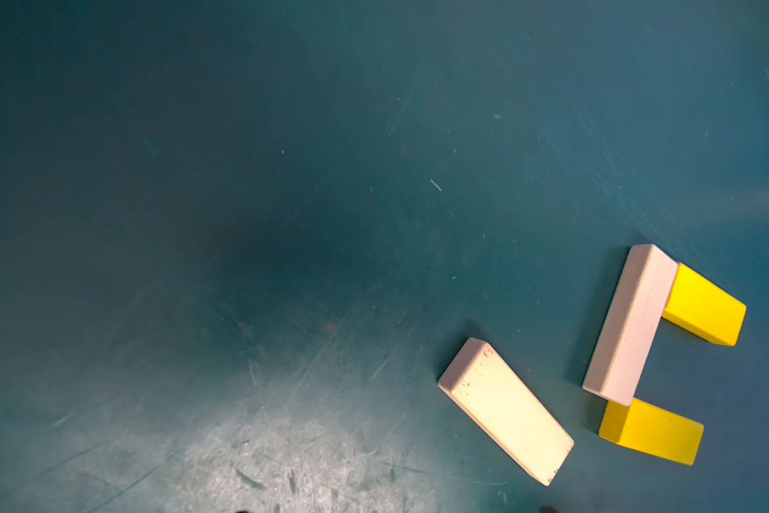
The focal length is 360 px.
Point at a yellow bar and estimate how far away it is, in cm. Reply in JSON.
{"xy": [640, 427], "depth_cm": 22.1}
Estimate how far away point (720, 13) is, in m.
0.224
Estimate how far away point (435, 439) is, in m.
0.177
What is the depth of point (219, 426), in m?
0.137
